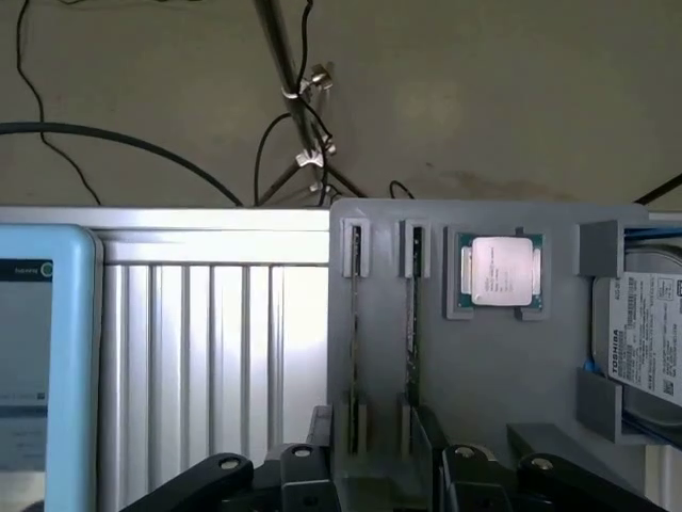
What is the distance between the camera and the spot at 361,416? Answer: The camera is separated from the spot at 361,416 by 246 mm.
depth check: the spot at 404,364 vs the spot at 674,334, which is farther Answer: Given the spot at 404,364 and the spot at 674,334, the farther one from the lens is the spot at 404,364.
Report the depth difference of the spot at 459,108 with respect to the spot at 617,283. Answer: The spot at 459,108 sits deeper in the scene than the spot at 617,283, by 910 mm.
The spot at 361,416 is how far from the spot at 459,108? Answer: The actual distance between the spot at 459,108 and the spot at 361,416 is close to 1084 mm.
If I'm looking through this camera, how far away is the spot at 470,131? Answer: The spot at 470,131 appears at a camera distance of 1147 mm.
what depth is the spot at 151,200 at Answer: The depth at the spot at 151,200 is 1140 mm.
